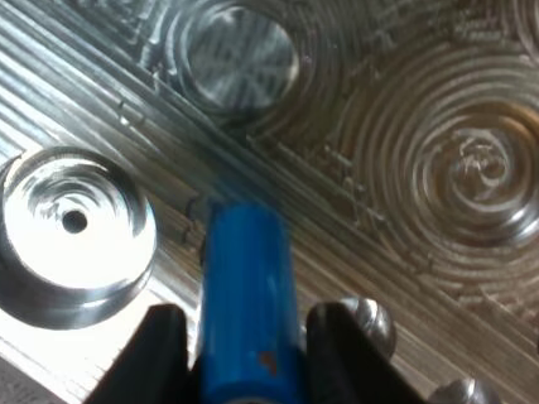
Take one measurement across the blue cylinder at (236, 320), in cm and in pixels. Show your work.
Real span ~ 1.5 cm
Opposite edges: (201, 324), (298, 315)
Span in the image = sqrt((298 - 201)**2 + (324 - 315)**2) = 97 px
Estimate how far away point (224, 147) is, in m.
0.167
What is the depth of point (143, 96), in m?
0.166
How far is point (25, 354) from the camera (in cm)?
17.4
